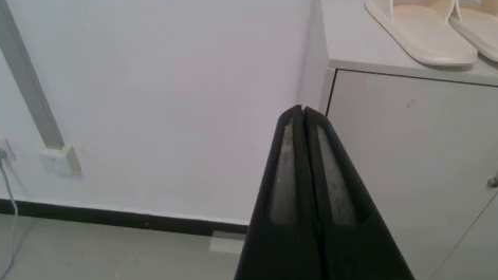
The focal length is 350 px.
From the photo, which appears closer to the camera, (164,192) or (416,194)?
(416,194)

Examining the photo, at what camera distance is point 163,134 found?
2.789ft

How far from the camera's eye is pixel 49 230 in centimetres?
108.0

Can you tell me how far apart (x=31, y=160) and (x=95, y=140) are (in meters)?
0.220

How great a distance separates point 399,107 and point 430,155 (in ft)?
0.320

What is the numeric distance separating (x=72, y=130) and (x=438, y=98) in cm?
82.0

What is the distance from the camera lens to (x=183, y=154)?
888 millimetres

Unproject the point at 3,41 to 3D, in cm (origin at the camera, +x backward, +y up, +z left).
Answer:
(-71.0, 19.9, 49.5)

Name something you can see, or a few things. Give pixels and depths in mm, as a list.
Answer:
- cabinet (434,150): 419 mm
- cream slippers (456,21): 406 mm

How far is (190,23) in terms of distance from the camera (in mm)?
665

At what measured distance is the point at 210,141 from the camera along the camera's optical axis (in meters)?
0.847

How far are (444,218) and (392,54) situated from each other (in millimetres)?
296

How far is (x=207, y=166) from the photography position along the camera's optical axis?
35.66 inches

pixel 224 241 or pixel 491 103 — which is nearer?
pixel 491 103

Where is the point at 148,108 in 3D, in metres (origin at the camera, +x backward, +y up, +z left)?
(-0.802, 0.073, 0.233)

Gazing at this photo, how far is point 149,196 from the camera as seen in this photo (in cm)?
100.8

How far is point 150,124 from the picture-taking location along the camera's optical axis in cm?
83.2

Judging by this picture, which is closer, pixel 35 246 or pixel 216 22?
pixel 216 22
